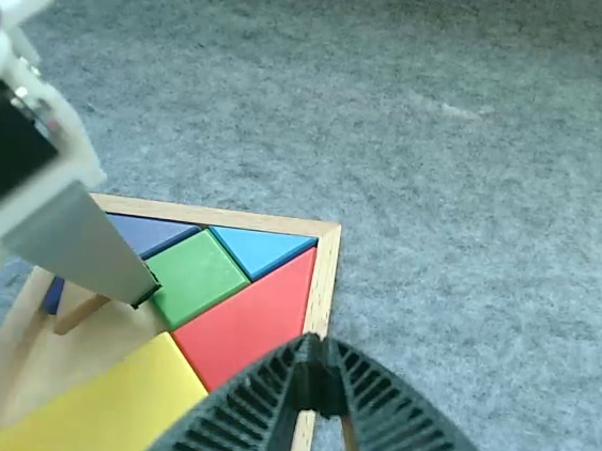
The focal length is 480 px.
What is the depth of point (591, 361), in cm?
19.5
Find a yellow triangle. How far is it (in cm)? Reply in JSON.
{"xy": [104, 421], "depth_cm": 16.1}
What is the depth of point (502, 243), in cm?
22.6
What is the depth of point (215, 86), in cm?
27.8
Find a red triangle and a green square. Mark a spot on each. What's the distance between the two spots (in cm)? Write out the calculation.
Red triangle: at (258, 320), depth ≈ 18.6 cm
Green square: at (196, 271), depth ≈ 19.6 cm
Offset in the image plane ≈ 3.3 cm
Depth offset = 19.6 - 18.6 = 1.0 cm
Total distance = sqrt(offset in the image plane^2 + depth offset^2) = sqrt(3.3^2 + 1.0^2) = 3.4 cm
